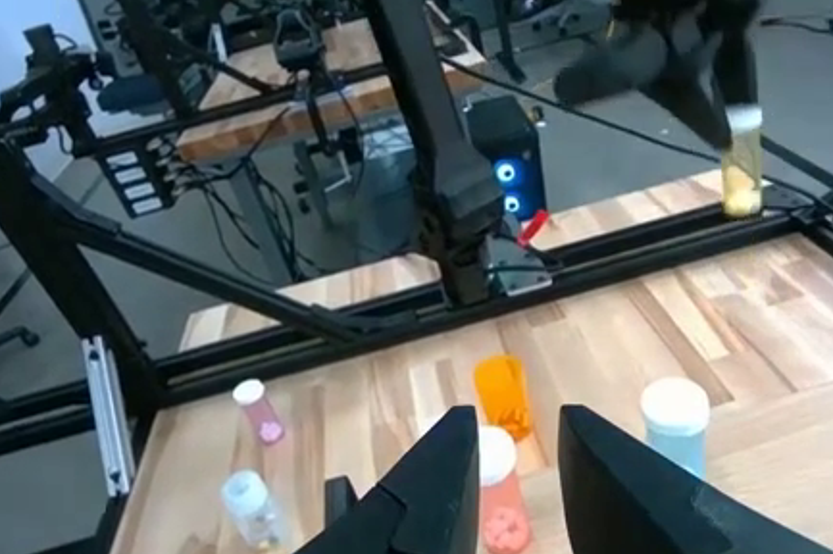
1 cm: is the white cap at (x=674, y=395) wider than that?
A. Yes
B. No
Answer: A
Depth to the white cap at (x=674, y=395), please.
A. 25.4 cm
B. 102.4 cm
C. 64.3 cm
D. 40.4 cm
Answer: A
